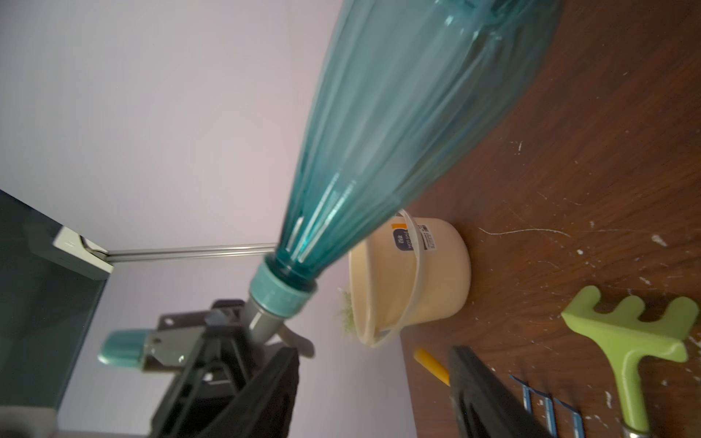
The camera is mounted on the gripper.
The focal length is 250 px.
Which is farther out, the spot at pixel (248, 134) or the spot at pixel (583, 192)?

the spot at pixel (248, 134)

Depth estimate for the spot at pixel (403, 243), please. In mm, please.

362 mm

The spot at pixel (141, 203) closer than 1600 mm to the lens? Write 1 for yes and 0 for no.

1

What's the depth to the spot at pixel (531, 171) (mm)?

294 mm

